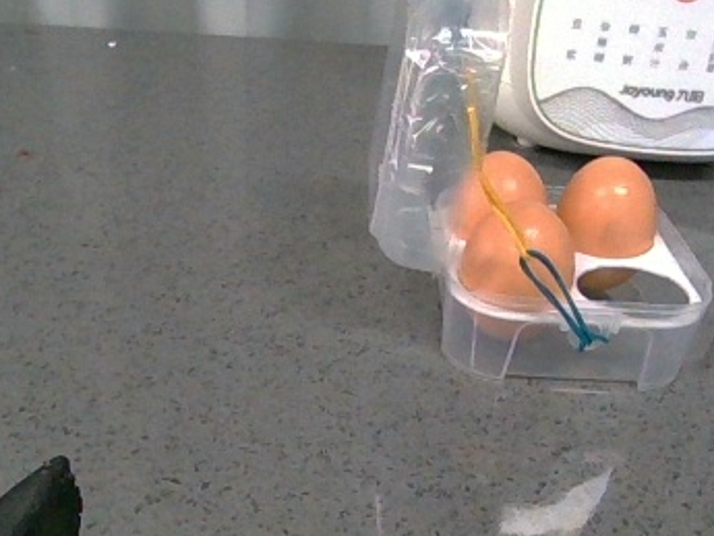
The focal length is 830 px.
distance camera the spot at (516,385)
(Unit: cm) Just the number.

31.6

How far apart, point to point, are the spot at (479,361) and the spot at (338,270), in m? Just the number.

0.096

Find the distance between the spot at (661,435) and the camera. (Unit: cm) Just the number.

29.6

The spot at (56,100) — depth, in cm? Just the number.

57.5

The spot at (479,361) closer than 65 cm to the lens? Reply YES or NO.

YES

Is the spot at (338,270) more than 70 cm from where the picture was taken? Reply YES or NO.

NO

